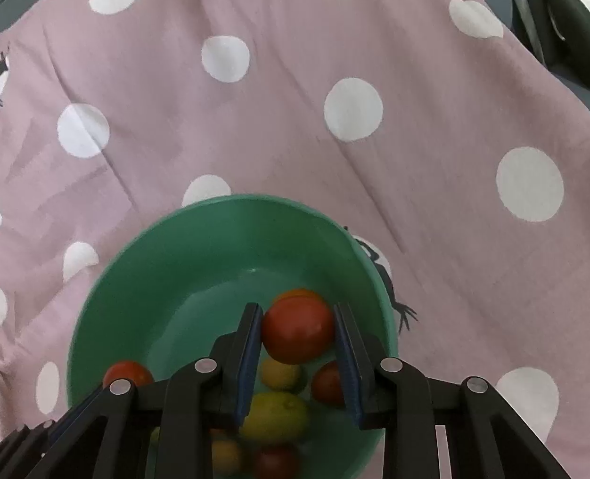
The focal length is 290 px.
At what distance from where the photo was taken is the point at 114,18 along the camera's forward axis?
201 millimetres

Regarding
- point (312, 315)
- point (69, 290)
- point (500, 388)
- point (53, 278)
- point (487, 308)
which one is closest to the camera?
point (312, 315)

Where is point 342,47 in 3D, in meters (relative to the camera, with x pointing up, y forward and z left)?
(0.204, 0.258, -0.051)

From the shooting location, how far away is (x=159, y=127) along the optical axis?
29.8 cm

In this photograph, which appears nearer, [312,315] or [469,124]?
[312,315]

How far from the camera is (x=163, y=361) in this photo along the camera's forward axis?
0.200 m

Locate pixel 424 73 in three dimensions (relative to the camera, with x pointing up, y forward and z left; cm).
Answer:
(16.2, 22.9, -12.6)

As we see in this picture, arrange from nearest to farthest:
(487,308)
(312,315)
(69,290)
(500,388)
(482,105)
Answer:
1. (312,315)
2. (500,388)
3. (487,308)
4. (482,105)
5. (69,290)

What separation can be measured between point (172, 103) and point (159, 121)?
2.6 centimetres

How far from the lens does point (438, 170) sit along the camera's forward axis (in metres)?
0.235

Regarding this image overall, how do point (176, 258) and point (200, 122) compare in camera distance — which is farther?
point (200, 122)

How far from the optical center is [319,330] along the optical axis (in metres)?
0.106

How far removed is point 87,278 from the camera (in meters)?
0.261

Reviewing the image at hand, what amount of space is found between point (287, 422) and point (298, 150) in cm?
25.8

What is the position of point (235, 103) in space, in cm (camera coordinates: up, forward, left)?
(16.4, 31.9, 7.2)

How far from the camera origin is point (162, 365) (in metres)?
0.198

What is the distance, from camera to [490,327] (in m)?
0.177

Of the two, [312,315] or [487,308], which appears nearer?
[312,315]

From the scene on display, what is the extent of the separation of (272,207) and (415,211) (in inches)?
5.45

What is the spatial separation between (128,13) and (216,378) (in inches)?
14.00

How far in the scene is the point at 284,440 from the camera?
13.7 cm

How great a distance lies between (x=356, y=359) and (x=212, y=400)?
0.143 feet

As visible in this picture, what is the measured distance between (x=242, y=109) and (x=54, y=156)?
0.238m
